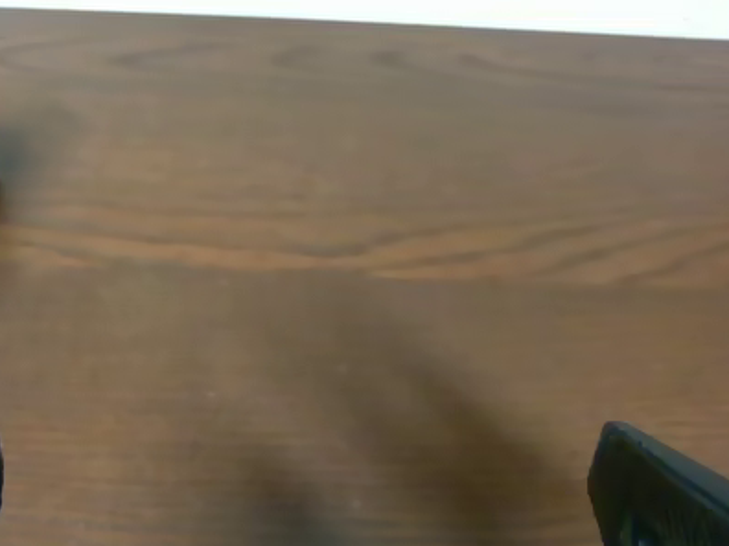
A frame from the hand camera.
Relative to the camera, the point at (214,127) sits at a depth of 41.5 centimeters.
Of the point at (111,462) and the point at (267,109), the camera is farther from the point at (267,109).
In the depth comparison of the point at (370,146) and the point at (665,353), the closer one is the point at (665,353).
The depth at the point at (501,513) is 24.6 centimeters.
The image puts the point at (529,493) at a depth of 25.4 centimeters.
